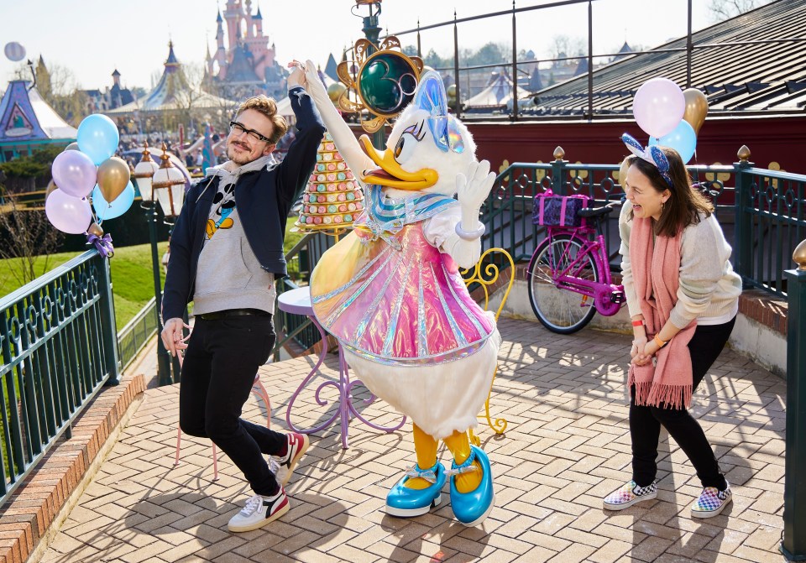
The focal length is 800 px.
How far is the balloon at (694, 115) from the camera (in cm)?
623.4
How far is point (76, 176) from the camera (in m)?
4.848
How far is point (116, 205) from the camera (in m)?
5.809
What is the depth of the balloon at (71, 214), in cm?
485.9
